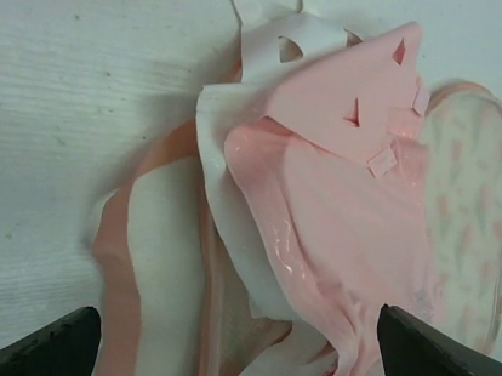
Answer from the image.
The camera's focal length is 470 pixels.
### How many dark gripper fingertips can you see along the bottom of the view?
Two

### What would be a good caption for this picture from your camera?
A gripper reaches toward a crumpled pink and white item lying on a pale surface.

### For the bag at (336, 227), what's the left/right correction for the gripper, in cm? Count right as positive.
+4.5

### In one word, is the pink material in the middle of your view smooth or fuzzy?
Smooth

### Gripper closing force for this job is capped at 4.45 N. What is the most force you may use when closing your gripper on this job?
You may use at most 4.45 N of closing force.

